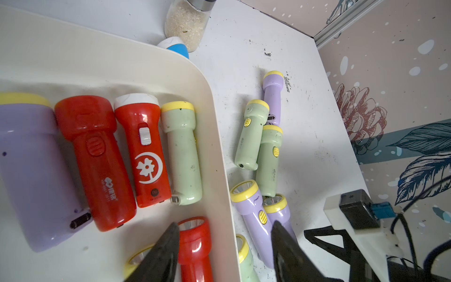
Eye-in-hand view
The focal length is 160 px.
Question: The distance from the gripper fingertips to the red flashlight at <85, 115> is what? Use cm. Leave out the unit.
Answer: 15.6

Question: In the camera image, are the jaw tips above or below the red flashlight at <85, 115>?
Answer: below

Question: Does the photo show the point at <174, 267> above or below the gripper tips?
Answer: below

